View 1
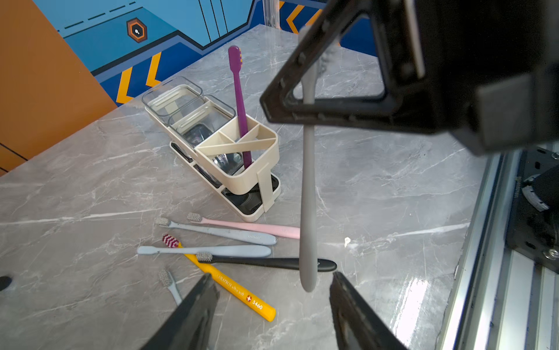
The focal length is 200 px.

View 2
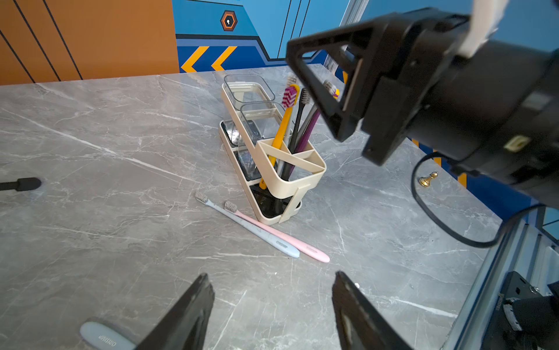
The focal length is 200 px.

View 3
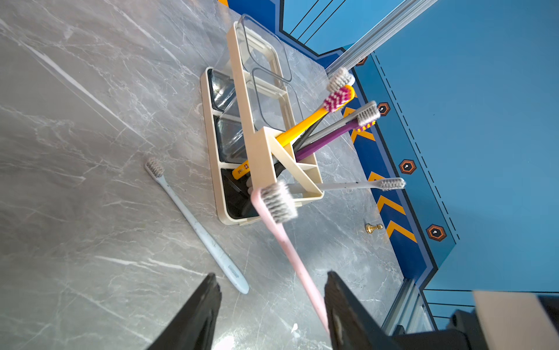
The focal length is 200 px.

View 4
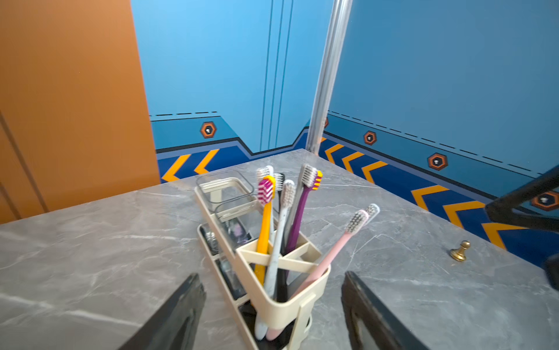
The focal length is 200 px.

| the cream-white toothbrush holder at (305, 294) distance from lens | 0.18 meters |
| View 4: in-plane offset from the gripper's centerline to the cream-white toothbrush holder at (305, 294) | right 0.03 meters; down 0.09 meters |
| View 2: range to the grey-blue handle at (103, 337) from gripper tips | 0.23 meters |
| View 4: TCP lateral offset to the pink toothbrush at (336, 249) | right 0.06 meters |
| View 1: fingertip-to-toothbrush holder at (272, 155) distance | 0.16 meters |
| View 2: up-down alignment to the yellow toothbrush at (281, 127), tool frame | up 0.02 meters |
